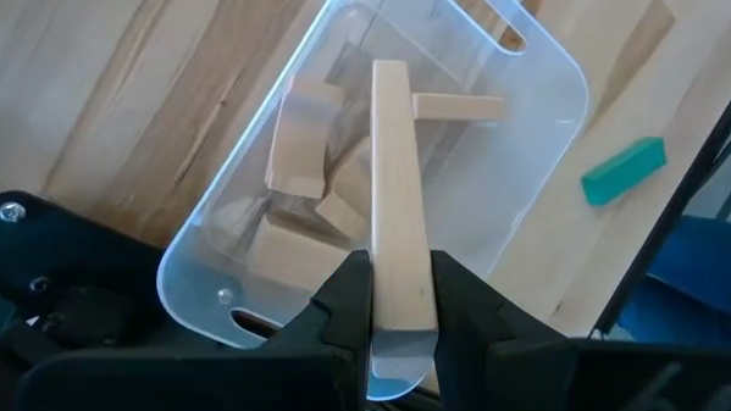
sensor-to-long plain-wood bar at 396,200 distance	111 millimeters
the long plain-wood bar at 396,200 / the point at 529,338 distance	56 millimeters
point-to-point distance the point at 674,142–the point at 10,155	470 millimeters
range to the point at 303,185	212 millimeters
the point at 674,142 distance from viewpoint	341 millimeters
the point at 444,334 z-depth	78 millimeters
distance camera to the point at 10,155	196 millimeters
